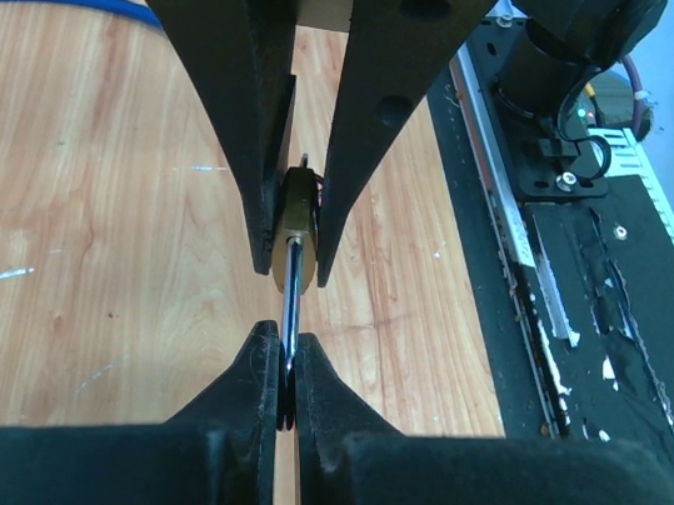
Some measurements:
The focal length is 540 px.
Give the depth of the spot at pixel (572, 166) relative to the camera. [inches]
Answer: Around 16.5 inches
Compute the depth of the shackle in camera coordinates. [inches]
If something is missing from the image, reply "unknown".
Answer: Around 5.6 inches
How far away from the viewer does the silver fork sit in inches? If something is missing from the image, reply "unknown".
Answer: unknown
